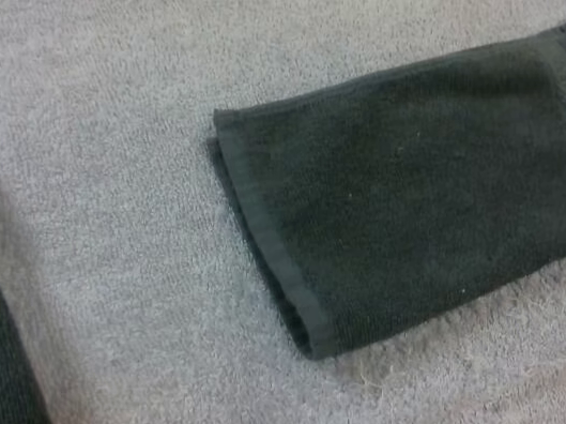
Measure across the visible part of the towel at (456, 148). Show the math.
Physical size ≈ 13.0 cm
Edge pixels: (428, 60), (500, 286)
Size in pixels = √((500 - 428)² + (286 - 60)²) = 237 px
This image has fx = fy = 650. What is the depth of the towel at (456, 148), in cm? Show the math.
Depth = focal length × physical size / size in pixels = 650 × 13.0 / 237 = 35.7 cm
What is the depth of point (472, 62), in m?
0.359
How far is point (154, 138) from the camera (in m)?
0.304
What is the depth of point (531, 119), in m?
0.363
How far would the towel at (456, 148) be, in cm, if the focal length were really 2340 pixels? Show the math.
Depth = focal length × physical size / size in pixels = 2340 × 13.0 / 237 = 128.4 cm
